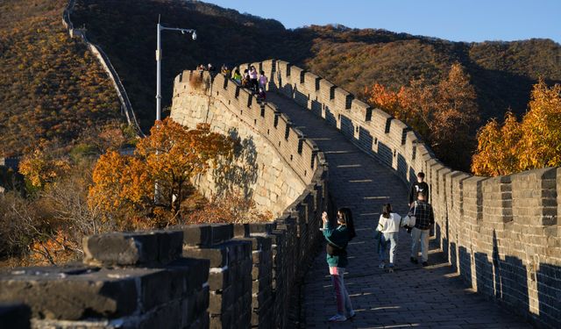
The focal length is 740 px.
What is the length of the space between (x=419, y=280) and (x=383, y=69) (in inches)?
1809

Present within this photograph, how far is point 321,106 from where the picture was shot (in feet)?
91.9

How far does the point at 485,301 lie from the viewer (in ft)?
33.4

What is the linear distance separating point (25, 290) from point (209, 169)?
31.1 metres

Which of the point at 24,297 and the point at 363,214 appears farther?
the point at 363,214

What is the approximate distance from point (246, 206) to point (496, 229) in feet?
61.1

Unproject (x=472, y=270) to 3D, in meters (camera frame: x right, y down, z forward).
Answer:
(2.90, 1.61, 11.24)

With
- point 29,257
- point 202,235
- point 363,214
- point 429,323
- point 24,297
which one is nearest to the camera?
point 24,297

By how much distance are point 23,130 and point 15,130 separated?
2.10ft

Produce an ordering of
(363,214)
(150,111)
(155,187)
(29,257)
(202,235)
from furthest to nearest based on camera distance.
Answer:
1. (150,111)
2. (155,187)
3. (29,257)
4. (363,214)
5. (202,235)

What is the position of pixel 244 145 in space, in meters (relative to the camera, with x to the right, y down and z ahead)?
(-1.44, -0.76, 29.36)

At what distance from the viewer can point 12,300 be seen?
7.54 feet

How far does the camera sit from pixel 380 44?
2800 inches

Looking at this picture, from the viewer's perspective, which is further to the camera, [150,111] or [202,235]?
[150,111]

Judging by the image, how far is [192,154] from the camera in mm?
32406

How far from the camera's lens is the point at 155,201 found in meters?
31.5

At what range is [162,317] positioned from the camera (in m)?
2.88

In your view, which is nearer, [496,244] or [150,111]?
[496,244]

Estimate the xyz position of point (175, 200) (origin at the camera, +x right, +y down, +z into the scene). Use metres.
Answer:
(-4.48, 1.54, 31.72)

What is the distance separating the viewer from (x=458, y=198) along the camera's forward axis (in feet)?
39.7

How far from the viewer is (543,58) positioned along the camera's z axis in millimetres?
71812

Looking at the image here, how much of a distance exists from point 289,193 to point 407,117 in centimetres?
1029

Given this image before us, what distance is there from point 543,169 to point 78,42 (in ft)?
211
